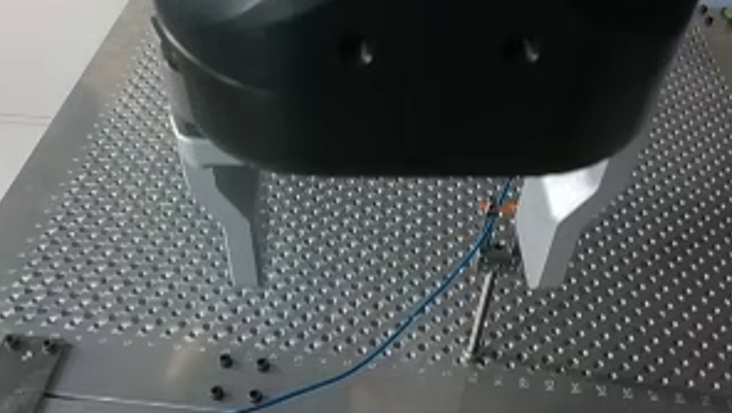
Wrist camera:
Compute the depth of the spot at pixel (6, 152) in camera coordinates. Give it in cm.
184.1
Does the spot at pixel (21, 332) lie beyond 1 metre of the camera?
no
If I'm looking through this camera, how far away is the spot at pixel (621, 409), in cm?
57.9
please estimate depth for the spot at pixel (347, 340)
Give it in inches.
24.3
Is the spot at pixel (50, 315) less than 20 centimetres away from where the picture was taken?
no
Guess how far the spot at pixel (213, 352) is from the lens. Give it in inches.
23.6
